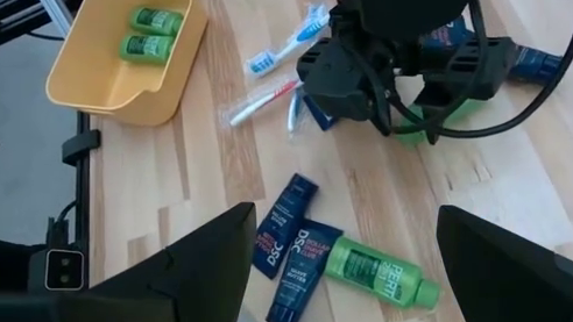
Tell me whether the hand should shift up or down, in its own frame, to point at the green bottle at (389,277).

down

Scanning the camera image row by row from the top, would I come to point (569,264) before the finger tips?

no

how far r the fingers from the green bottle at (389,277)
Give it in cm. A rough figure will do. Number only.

23

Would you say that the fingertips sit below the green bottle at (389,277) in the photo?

no

